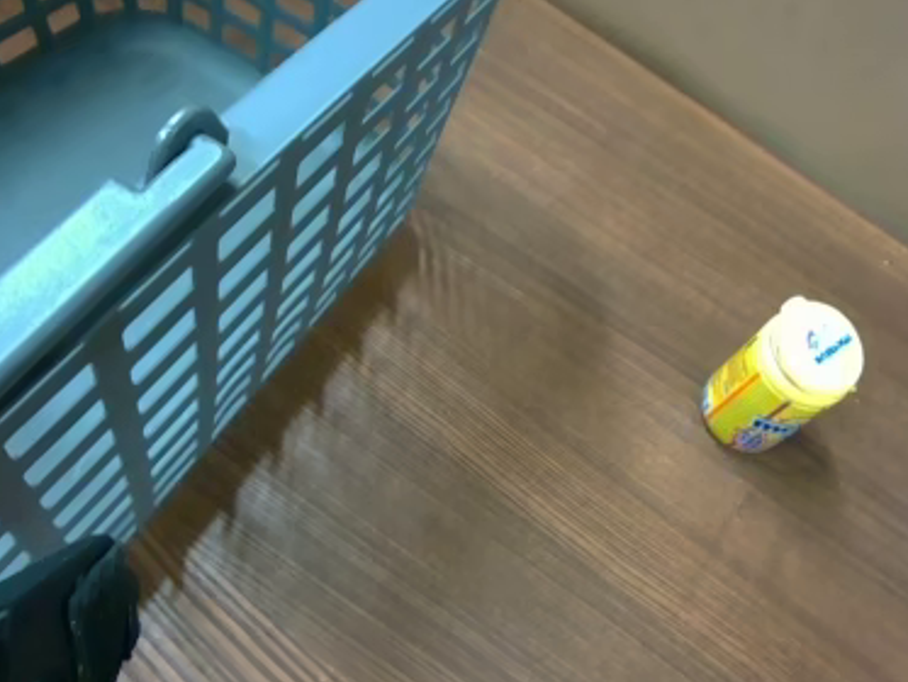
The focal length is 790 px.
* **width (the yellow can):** 5.0 cm
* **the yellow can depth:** 41.3 cm
